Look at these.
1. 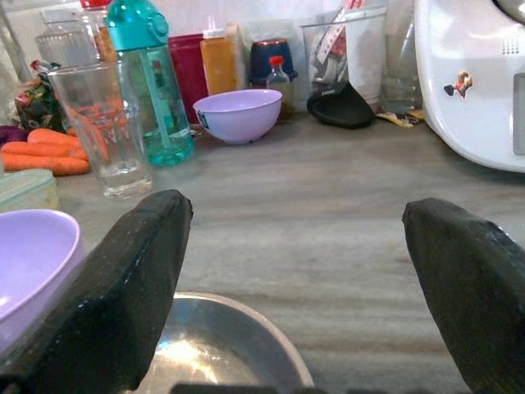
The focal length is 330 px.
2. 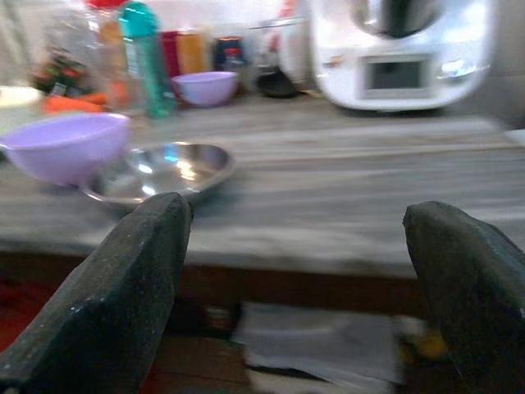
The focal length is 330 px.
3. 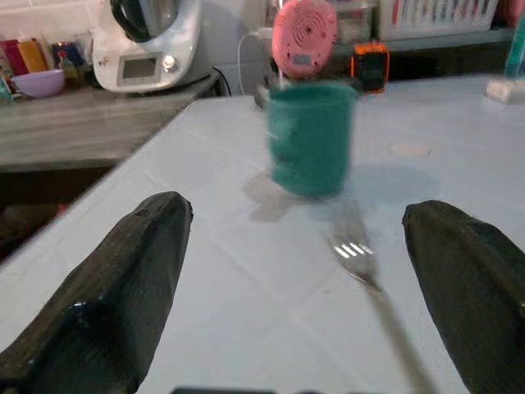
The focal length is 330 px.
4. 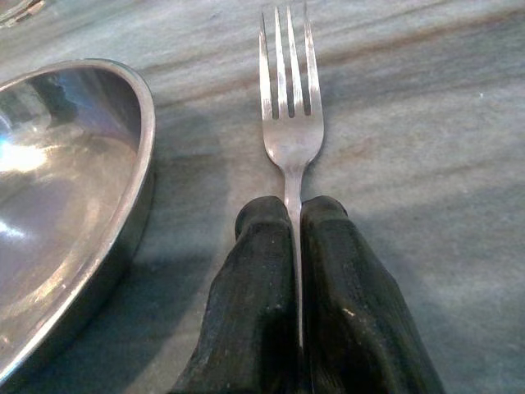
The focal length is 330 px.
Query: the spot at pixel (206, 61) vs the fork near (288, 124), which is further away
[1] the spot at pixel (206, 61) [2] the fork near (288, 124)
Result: [1] the spot at pixel (206, 61)
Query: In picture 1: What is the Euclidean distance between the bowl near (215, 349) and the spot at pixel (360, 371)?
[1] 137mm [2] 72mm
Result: [2] 72mm
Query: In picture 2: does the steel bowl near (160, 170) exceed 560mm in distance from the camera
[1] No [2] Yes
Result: [1] No
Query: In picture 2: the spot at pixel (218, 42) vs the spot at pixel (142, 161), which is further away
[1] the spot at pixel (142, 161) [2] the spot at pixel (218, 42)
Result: [2] the spot at pixel (218, 42)
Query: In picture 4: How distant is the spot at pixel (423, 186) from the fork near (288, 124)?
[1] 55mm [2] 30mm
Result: [1] 55mm
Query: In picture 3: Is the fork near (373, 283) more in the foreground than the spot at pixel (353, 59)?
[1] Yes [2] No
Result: [1] Yes
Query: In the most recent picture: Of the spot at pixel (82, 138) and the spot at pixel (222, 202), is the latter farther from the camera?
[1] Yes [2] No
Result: [2] No
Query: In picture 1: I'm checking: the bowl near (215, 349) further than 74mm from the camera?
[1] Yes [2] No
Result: [1] Yes
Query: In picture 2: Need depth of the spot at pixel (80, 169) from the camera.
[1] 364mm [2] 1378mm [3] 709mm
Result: [1] 364mm
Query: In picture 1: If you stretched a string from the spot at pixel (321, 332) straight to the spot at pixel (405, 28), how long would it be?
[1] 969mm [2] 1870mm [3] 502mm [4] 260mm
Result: [3] 502mm
